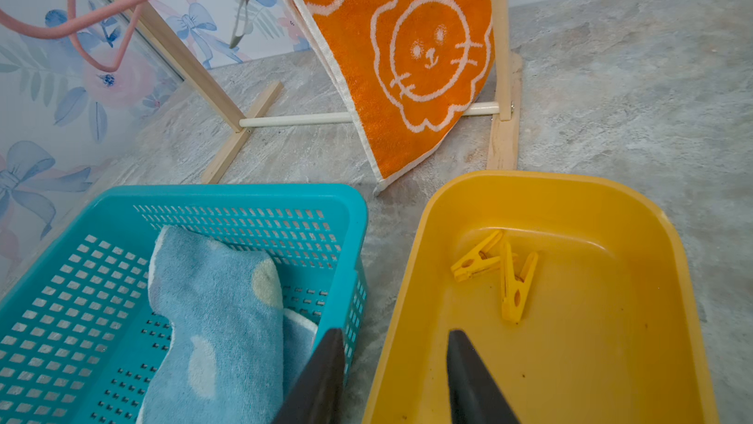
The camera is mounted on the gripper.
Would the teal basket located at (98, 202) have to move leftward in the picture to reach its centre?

no

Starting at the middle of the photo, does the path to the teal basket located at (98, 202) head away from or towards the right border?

away from

